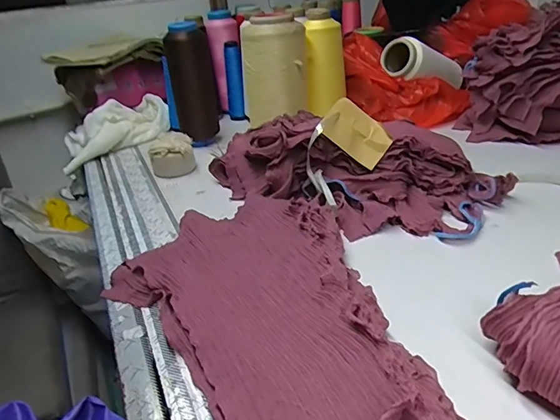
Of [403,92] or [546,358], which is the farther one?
[403,92]

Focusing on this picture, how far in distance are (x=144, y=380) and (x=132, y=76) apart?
0.902 m

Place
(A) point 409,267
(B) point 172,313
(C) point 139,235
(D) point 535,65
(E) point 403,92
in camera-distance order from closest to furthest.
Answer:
1. (B) point 172,313
2. (A) point 409,267
3. (C) point 139,235
4. (D) point 535,65
5. (E) point 403,92

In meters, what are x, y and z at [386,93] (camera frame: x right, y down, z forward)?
(0.219, -0.240, 0.921)

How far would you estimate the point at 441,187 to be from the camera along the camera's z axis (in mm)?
614

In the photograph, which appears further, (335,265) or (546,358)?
(335,265)

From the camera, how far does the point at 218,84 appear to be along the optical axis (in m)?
1.096

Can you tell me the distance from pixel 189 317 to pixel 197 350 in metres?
0.037

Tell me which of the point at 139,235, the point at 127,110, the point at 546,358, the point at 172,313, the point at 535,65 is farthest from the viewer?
the point at 127,110

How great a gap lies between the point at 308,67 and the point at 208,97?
216mm

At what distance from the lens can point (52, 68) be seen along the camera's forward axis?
1134 millimetres

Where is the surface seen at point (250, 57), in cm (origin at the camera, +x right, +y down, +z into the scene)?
(-5.2, -26.8, 78.9)

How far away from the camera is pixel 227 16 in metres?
1.079

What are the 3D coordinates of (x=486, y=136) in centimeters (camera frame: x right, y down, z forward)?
(37.9, -13.5, 82.2)

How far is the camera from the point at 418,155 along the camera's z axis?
616 mm

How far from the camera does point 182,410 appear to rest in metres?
0.358

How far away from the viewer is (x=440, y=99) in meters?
0.924

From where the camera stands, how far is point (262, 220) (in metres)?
0.563

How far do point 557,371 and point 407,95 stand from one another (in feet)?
2.324

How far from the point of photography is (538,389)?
1.040ft

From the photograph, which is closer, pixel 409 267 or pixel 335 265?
pixel 335 265

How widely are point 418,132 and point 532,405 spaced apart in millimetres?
426

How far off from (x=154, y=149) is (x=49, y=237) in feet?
1.824
